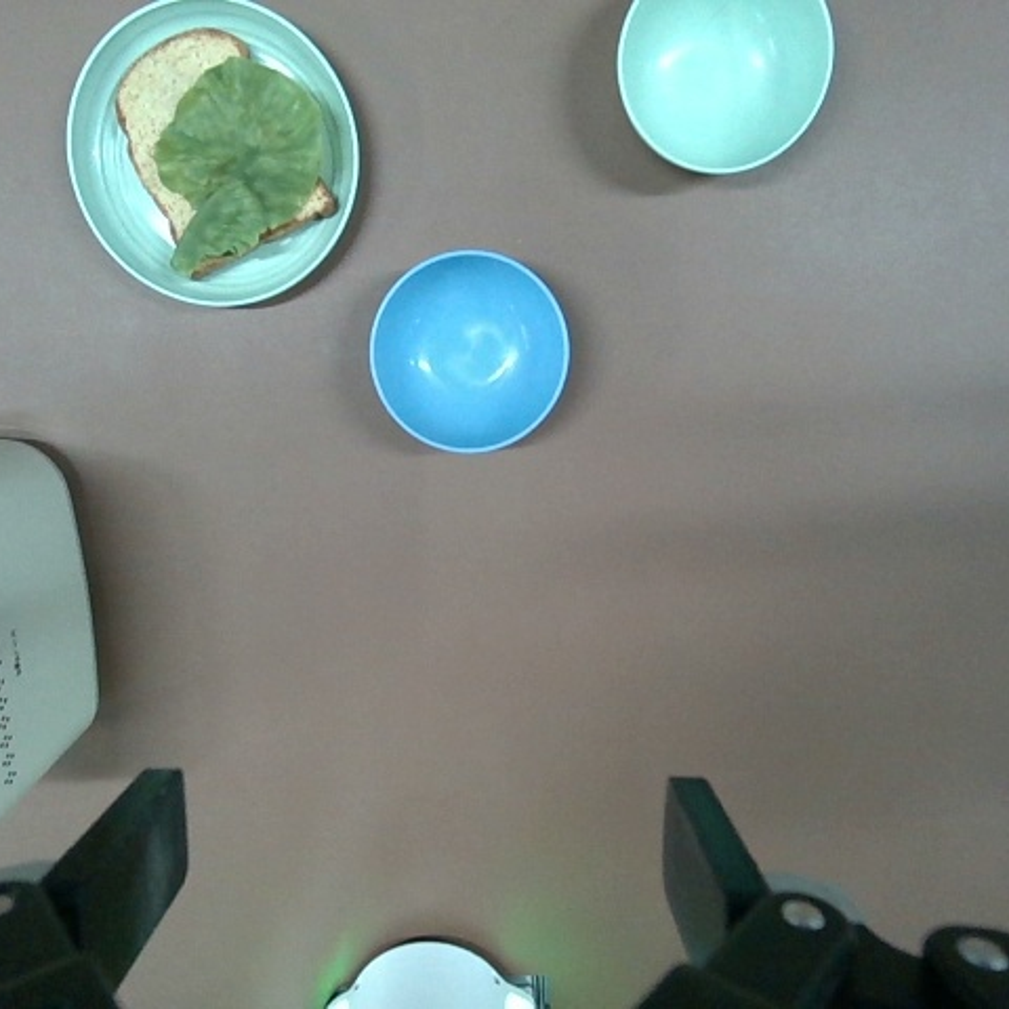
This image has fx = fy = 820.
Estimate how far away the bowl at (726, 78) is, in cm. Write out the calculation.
True size ≈ 13.0 cm
Edge pixels: (621, 87), (827, 87)
Size in the image = 827 − 621 = 206 px
Depth = focal length × true size / size in the image = 820 × 13.0 / 206 = 51.7 cm
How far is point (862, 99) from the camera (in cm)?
56.1
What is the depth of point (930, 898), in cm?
70.8
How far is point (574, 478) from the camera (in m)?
0.626
